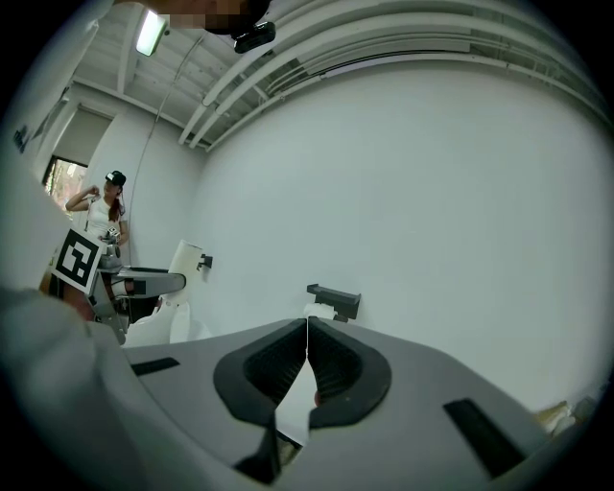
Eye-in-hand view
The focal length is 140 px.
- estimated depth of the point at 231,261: 35 inches
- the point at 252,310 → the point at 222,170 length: 55 inches
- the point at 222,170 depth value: 50 inches
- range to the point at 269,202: 31 inches
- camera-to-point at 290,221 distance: 26 inches
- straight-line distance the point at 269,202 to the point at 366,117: 27 inches
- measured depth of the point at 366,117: 22 inches
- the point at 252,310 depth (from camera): 28 inches
